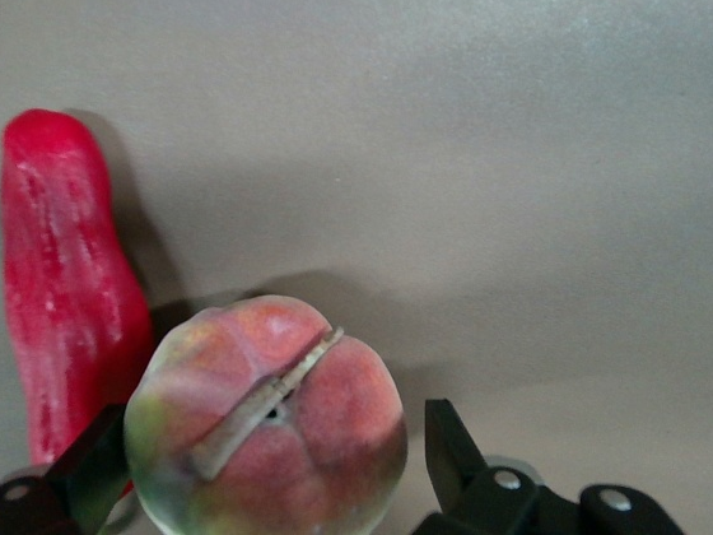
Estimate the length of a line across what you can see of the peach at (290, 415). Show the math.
Real span ≈ 7.5 cm
Edges: (126, 415), (402, 415)
Span in pixels = 402 - 126 = 276 px
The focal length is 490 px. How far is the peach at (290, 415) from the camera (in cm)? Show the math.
Depth = focal length * real span / span in pixels = 490 * 7.5 / 276 = 13.3 cm
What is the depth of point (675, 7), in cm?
15.2
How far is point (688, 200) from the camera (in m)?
0.17
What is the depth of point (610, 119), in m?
0.16
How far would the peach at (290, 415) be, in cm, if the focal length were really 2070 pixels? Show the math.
Depth = focal length * real span / span in pixels = 2070 * 7.5 / 276 = 56.2 cm
